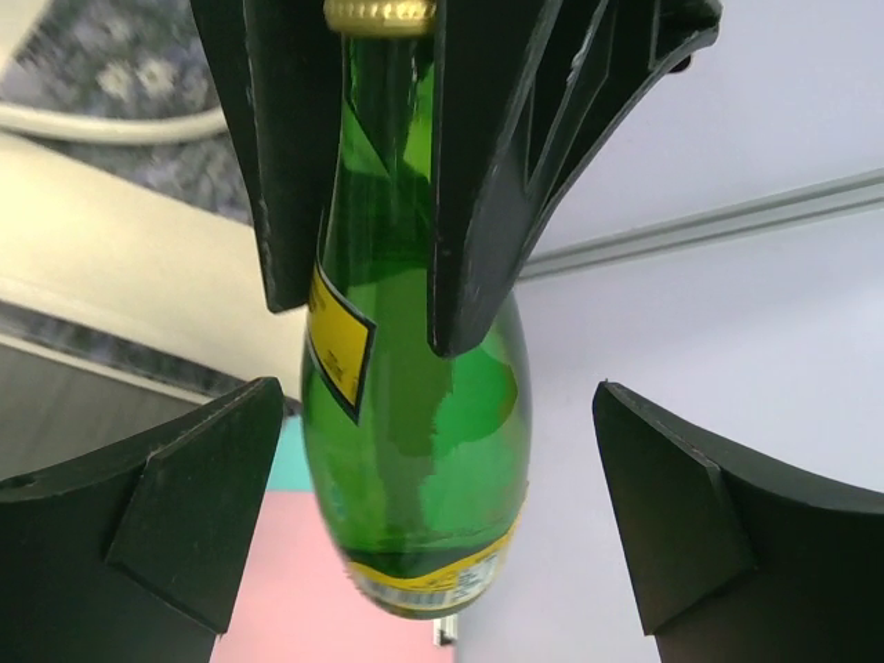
<question>What's the remaining forward stroke to the gold cap?</question>
<answer>around 1.6 centimeters</answer>
<question>I want to know the distance between the gripper fingertips and the green Perrier bottle.</question>
<answer>around 2.2 centimeters</answer>
